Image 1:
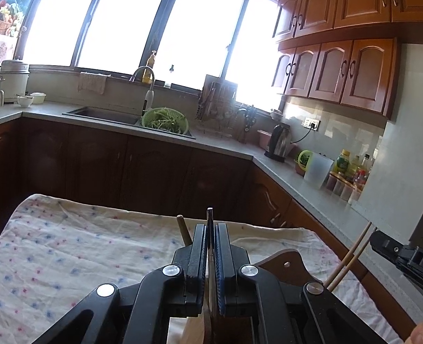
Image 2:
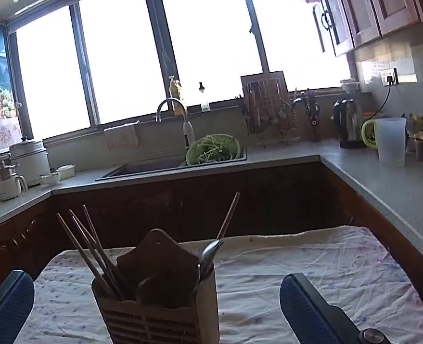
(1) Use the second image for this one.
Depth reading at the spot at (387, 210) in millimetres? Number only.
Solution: 621
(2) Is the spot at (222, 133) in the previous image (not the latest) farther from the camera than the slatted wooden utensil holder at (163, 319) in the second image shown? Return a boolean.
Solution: true
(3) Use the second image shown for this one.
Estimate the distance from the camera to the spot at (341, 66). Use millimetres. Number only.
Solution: 1874
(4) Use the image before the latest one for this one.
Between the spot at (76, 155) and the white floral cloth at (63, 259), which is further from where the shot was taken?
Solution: spot at (76, 155)
